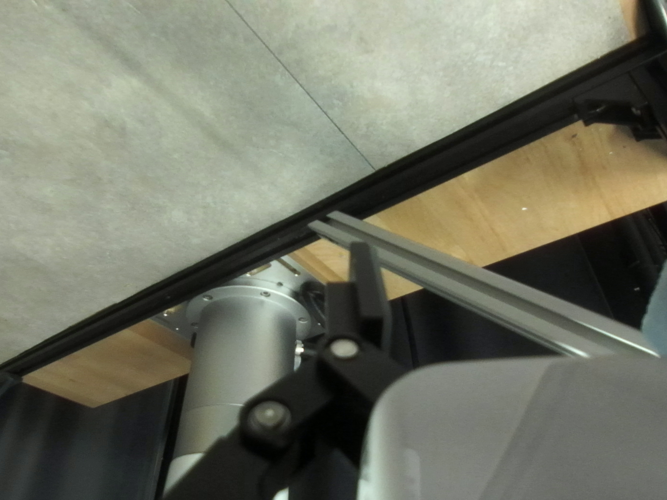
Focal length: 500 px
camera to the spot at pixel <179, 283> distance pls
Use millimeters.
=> ~442 mm
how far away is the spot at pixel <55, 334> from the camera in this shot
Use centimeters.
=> ~53.6 cm
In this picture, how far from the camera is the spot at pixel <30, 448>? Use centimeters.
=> ~64.0 cm
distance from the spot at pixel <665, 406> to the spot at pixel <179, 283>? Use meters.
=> ~0.411 m
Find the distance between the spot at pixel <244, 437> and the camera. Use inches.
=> ~3.8 in
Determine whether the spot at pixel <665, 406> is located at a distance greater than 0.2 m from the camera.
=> no
